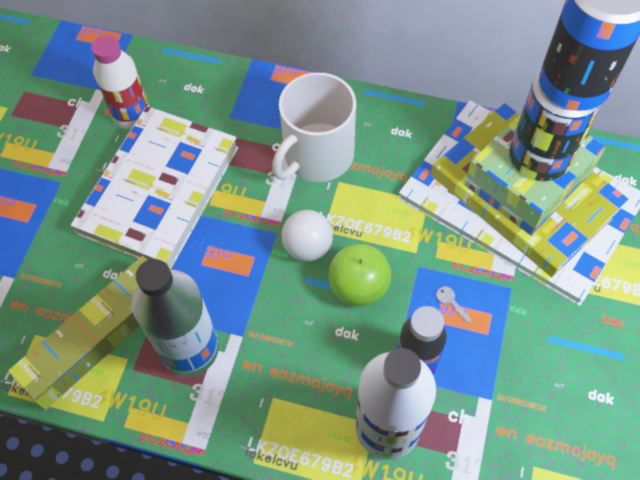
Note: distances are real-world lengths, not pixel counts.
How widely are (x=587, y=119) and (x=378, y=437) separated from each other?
351 millimetres

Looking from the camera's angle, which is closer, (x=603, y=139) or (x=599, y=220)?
(x=599, y=220)

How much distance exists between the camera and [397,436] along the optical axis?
69.5 centimetres

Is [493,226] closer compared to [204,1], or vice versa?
[493,226]

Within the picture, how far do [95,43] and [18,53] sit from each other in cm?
21.8

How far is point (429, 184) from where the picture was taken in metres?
0.912

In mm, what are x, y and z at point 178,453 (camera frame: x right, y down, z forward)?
(-143, 216, 791)

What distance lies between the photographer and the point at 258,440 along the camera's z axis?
0.796 meters

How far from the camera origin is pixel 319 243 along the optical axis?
0.846m

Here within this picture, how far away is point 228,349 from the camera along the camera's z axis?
84.0 centimetres

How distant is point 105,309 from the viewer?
2.698 feet

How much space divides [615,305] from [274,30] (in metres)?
0.796

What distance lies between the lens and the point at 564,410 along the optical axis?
0.804 metres

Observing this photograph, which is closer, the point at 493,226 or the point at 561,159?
the point at 561,159

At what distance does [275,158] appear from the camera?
86.2cm

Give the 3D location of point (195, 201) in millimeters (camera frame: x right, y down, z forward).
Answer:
(-143, -44, 898)

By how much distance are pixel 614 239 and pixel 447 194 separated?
191 mm
